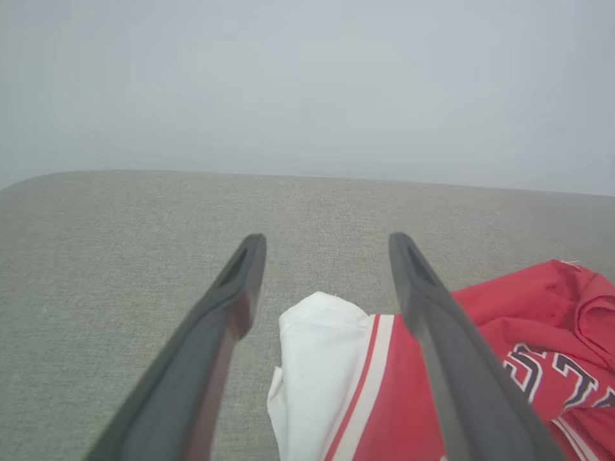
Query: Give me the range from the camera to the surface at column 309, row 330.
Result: 0.230 meters
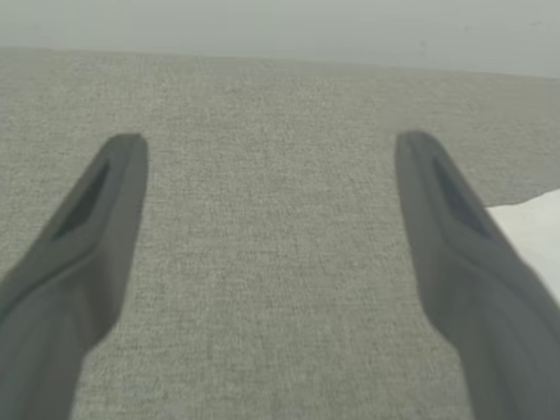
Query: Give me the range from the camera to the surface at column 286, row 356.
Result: 0.227 meters
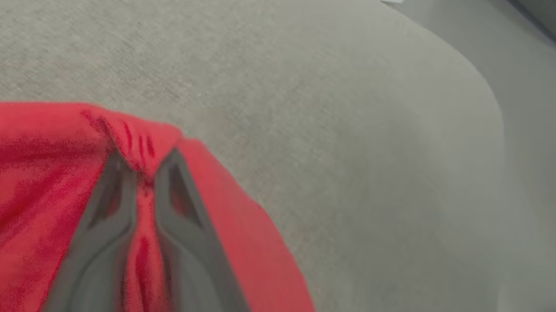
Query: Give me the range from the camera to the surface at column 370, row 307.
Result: 0.234 meters
